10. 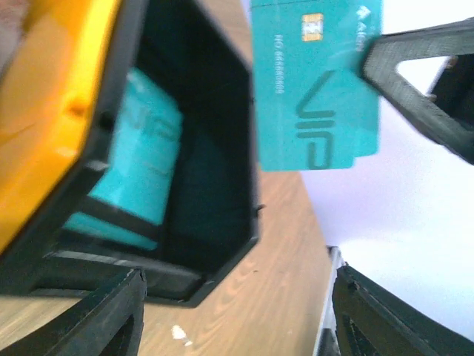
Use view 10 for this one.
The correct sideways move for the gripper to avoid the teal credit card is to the left.
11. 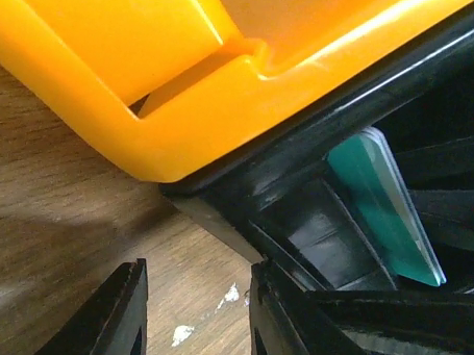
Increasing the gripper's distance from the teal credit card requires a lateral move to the left.
